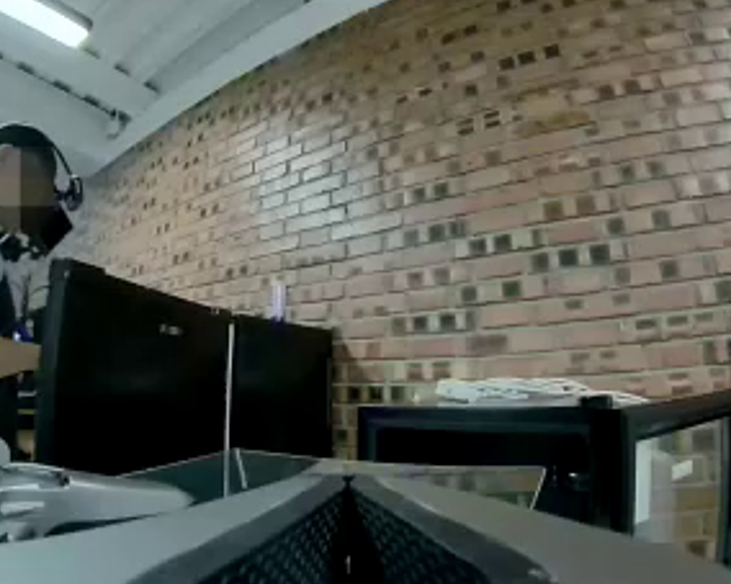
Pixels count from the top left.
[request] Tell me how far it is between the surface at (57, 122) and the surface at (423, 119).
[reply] Approx. 2.73 m
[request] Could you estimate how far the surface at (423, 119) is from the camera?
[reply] Approx. 1.13 m
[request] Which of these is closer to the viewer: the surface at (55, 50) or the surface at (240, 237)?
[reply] The surface at (240, 237)
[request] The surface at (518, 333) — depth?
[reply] Approx. 0.89 m
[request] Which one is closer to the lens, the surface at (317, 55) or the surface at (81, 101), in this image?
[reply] The surface at (317, 55)
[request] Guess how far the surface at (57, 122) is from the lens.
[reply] Approx. 2.22 m
